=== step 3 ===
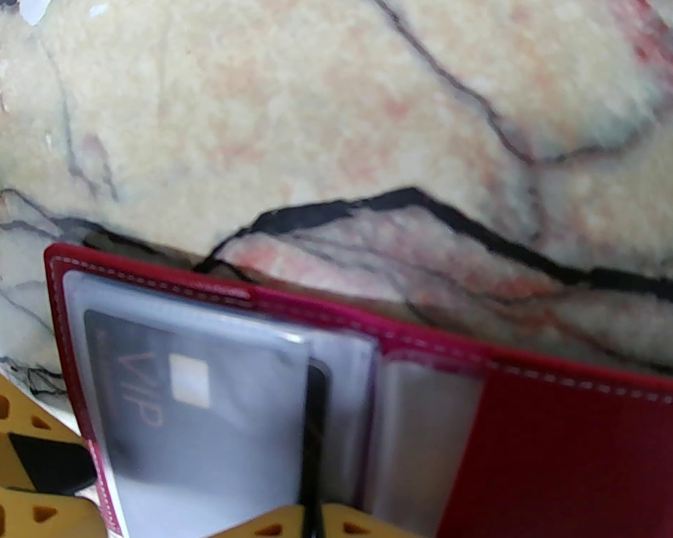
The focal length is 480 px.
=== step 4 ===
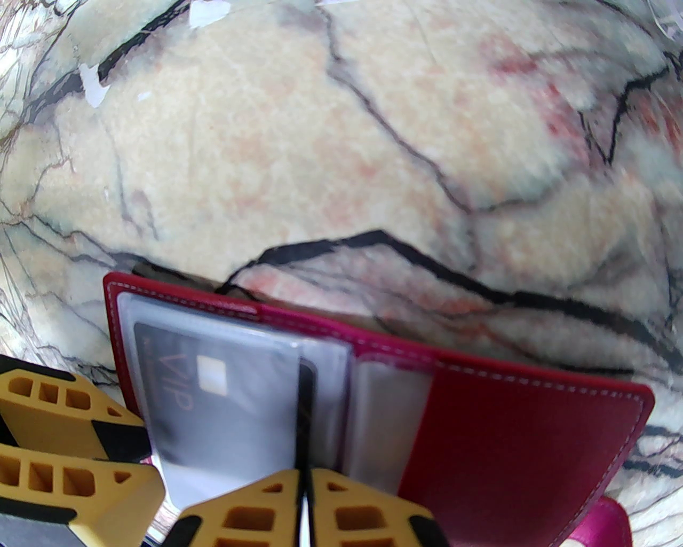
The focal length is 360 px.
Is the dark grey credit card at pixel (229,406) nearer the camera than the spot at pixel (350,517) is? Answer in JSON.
{"result": false}

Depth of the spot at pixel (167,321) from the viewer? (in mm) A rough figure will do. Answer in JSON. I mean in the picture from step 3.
{"result_mm": 87}

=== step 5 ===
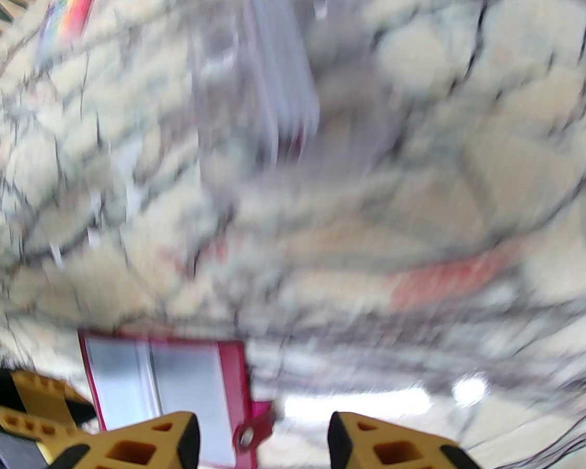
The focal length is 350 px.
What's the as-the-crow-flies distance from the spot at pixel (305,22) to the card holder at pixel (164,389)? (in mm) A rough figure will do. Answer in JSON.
{"result_mm": 278}

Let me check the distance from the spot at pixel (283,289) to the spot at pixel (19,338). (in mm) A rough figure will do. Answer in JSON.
{"result_mm": 332}

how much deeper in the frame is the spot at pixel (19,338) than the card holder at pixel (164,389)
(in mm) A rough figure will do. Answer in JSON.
{"result_mm": 73}

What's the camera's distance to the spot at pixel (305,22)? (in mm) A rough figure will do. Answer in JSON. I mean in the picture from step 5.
{"result_mm": 209}

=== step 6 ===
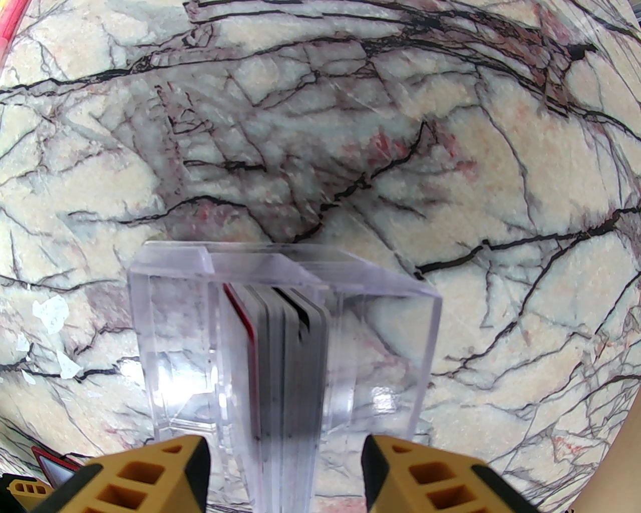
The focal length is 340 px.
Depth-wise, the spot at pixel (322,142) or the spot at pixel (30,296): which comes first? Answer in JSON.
{"result": "spot at pixel (322,142)"}

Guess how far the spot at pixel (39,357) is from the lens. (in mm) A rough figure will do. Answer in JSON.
{"result_mm": 172}

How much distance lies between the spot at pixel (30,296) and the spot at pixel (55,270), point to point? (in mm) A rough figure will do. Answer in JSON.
{"result_mm": 34}

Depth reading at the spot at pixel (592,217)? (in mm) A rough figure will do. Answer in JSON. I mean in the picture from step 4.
{"result_mm": 53}

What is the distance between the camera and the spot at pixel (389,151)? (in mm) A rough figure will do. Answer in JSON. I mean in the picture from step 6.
{"result_mm": 140}

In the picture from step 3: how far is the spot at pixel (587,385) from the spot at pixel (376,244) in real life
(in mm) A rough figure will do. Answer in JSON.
{"result_mm": 42}

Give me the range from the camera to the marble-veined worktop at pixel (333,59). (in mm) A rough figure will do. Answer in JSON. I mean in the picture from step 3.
{"result_mm": 71}

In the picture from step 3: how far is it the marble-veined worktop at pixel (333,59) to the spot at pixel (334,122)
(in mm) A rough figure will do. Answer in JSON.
{"result_mm": 10}

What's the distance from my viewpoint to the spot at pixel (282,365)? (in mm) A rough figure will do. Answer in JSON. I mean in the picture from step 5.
{"result_mm": 206}

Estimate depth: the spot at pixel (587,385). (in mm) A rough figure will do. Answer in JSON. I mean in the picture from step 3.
{"result_mm": 65}

